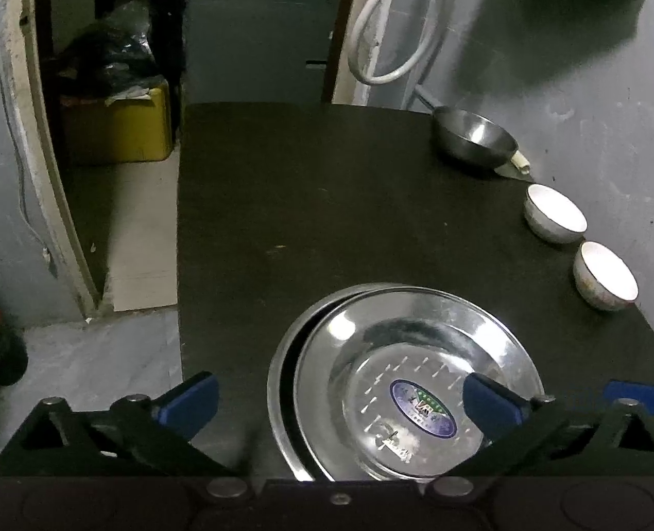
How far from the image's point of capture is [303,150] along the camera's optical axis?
0.44m

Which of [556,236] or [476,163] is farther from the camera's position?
[476,163]

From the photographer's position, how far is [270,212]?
34.8 cm

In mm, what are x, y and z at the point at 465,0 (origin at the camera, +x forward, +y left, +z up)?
(569, -257, 511)

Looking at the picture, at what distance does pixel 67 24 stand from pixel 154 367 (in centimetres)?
161.1

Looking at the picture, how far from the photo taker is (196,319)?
0.838 ft

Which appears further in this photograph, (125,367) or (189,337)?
(125,367)

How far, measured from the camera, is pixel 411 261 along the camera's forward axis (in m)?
0.34

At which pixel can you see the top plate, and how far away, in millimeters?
(419, 340), 255 millimeters

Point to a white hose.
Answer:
(359, 25)

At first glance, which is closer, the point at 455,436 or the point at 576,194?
the point at 455,436

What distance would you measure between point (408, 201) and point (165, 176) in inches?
57.75

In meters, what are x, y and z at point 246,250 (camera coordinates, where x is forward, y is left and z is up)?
(0.309, 0.066, 0.012)

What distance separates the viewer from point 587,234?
430 millimetres

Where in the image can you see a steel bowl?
[473,143]

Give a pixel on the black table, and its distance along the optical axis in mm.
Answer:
(311,212), 358 mm

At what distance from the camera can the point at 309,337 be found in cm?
22.7

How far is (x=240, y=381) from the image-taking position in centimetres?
22.9

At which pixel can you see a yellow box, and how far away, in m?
(117, 127), 1.430 m

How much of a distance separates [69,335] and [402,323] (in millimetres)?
1147

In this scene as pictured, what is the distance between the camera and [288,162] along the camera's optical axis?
1.362 ft

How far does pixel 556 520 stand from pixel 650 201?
46.7 cm
